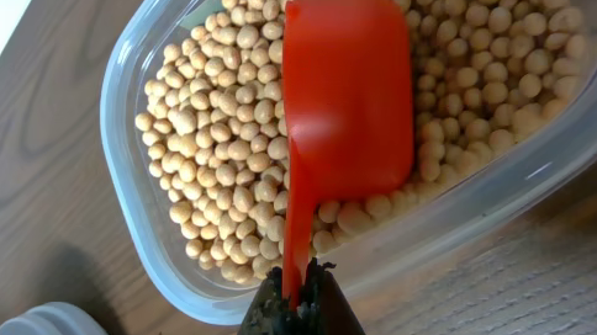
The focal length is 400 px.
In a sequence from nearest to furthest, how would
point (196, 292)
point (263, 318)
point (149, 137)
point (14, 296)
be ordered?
point (263, 318) < point (196, 292) < point (149, 137) < point (14, 296)

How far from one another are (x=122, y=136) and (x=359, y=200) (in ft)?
0.32

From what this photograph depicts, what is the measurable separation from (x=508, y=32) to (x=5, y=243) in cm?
42.1

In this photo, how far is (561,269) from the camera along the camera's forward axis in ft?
0.45

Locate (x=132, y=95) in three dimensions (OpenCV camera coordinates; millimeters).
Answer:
(-65, -28, 153)

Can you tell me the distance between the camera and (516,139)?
11.0 centimetres

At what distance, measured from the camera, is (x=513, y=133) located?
0.11 metres

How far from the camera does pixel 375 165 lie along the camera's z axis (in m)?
0.10

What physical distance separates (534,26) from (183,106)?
0.11 metres

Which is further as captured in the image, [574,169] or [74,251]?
[74,251]

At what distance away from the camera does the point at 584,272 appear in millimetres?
135

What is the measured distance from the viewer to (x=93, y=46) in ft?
0.95

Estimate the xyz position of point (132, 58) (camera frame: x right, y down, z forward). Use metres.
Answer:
(-0.063, -0.042, 0.150)

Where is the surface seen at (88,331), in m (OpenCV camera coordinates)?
(-0.136, 0.106, 0.252)

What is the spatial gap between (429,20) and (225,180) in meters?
0.08

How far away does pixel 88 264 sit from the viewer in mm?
285

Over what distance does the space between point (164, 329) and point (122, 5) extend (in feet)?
0.71

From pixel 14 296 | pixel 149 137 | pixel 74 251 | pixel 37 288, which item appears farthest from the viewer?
pixel 14 296

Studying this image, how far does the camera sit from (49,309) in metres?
0.27

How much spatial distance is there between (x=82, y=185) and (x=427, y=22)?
0.27 meters

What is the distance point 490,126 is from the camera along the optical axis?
0.12 meters

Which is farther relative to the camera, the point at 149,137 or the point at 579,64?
the point at 149,137

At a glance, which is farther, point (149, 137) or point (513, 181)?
point (149, 137)
